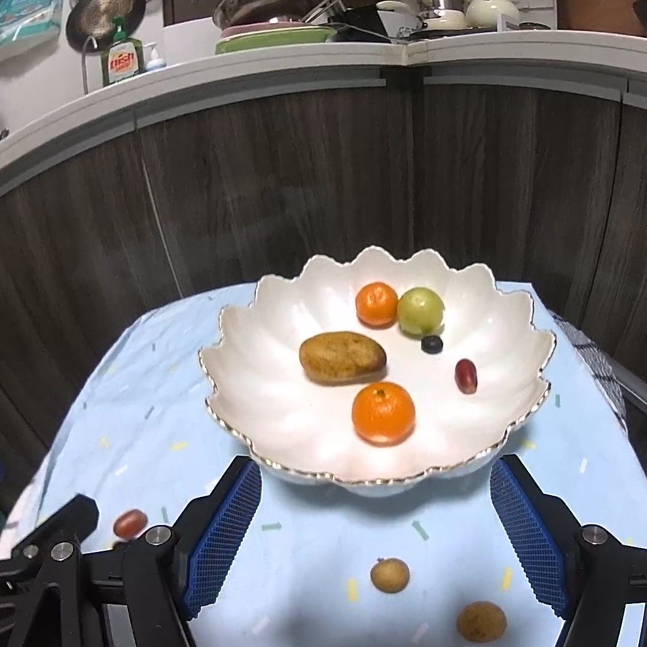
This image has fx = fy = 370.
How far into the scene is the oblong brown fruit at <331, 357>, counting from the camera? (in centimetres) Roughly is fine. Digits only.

31

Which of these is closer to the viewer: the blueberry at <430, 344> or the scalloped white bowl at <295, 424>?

scalloped white bowl

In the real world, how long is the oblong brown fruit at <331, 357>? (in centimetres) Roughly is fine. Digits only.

7

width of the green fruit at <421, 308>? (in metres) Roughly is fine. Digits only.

0.05

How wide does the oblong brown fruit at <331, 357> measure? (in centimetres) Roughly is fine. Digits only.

5

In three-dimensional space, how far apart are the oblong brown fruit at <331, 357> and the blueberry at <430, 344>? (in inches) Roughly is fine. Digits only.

4

